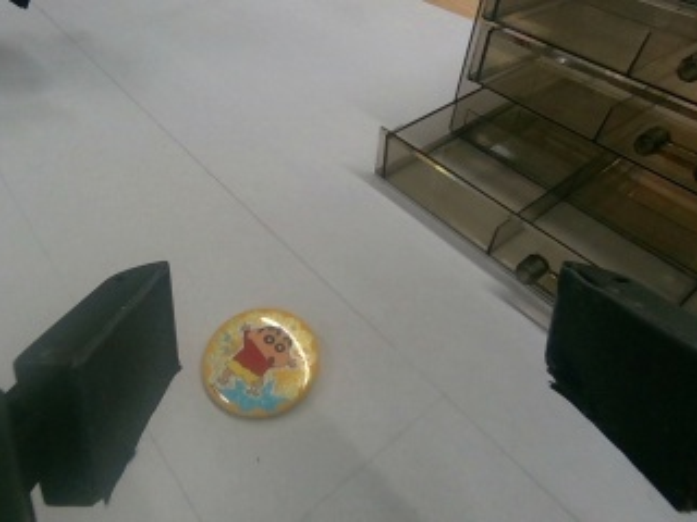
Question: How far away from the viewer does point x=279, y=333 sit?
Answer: 18.0 cm or so.

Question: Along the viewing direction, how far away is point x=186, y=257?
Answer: I'd estimate 21.5 cm.

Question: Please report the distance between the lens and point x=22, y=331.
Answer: Around 18.2 cm.

